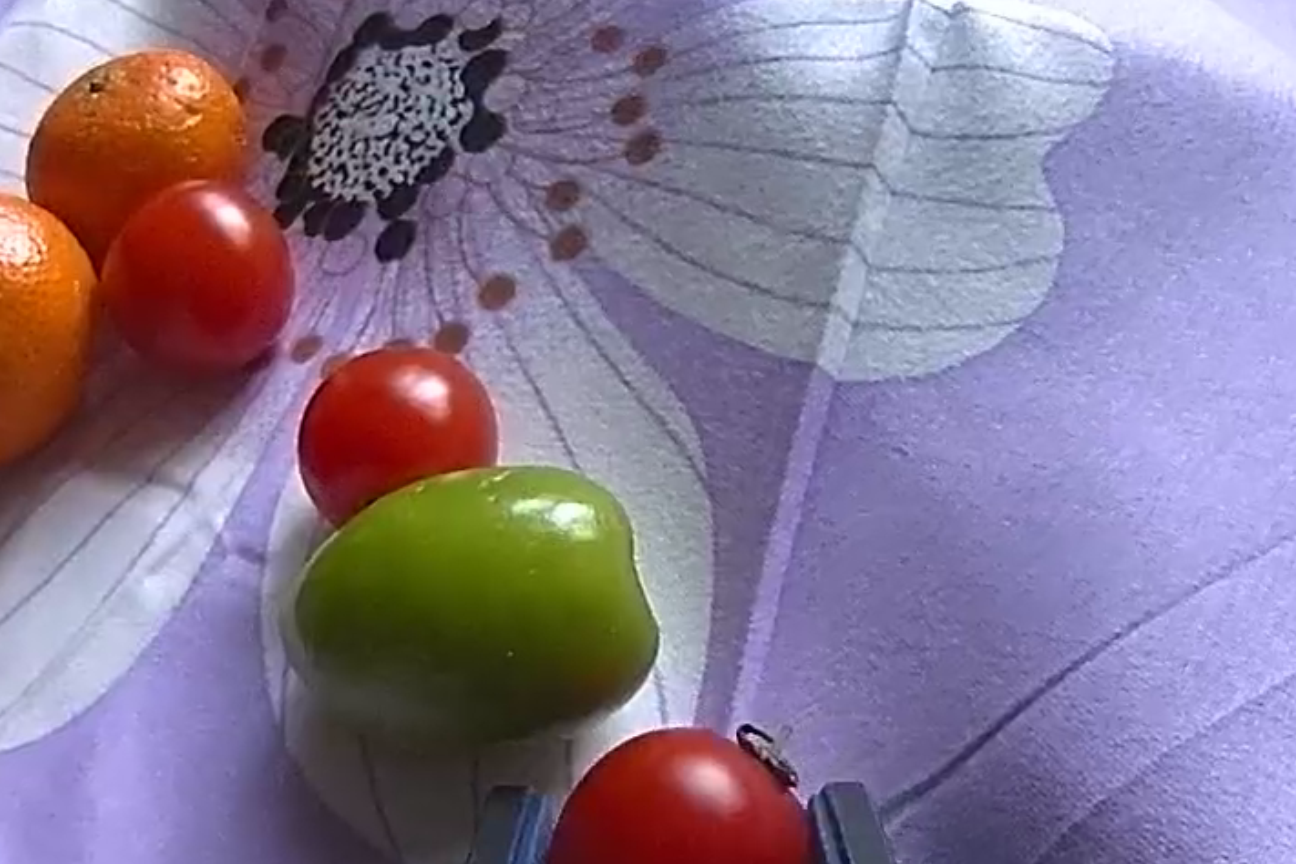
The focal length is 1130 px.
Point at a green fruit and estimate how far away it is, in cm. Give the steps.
Position in the image: (476, 606)
Edge pixels: (431, 478), (500, 741)
Size in the image = √((500 - 431)² + (741 - 478)²) = 272 px
True size ≈ 3.0 cm
Depth = focal length × true size / size in the image = 1130 × 3.0 / 272 = 12.5 cm
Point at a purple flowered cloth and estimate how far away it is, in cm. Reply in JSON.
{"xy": [1123, 228], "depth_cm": 14.3}
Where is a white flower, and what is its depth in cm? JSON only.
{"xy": [516, 64], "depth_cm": 17.9}
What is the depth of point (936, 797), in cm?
11.6
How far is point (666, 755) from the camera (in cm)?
11.0
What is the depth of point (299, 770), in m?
0.135
